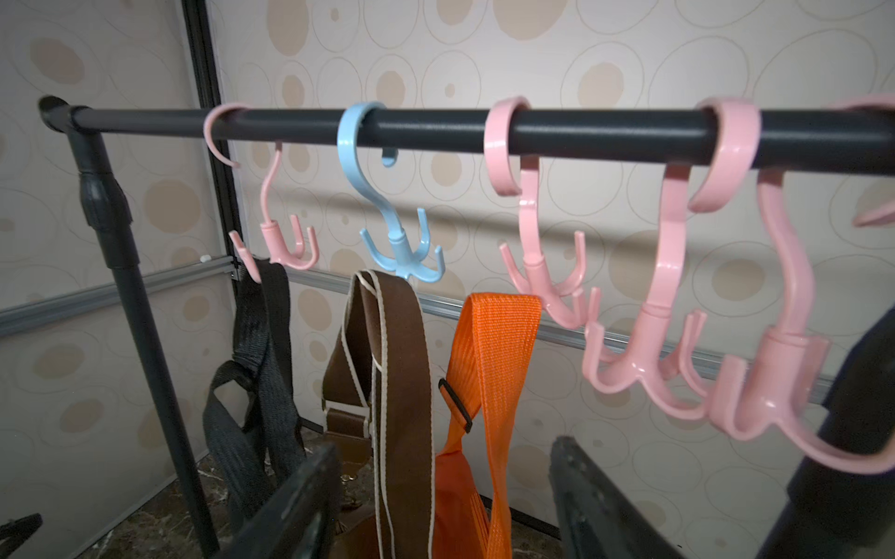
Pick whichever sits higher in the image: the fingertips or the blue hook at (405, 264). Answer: the blue hook at (405, 264)
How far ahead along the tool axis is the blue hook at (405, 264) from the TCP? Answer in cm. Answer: 13.5
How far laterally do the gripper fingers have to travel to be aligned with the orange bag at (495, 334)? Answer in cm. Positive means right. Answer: +2.6
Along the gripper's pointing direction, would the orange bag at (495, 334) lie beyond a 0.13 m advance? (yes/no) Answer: no
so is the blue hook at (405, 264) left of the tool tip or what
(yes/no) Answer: yes
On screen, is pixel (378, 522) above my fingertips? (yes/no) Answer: no
